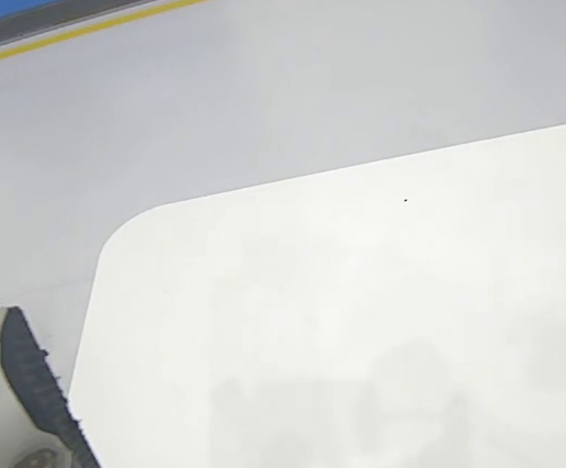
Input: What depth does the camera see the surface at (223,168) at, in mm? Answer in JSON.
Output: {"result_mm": 1768}
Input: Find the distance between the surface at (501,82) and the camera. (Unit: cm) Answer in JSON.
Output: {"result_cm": 176.6}
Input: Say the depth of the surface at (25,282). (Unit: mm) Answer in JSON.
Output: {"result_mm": 1577}
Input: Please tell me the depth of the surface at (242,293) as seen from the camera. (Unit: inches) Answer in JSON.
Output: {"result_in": 13.6}
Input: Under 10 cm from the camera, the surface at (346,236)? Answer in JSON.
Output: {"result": false}
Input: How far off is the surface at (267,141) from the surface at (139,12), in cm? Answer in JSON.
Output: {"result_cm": 154.4}
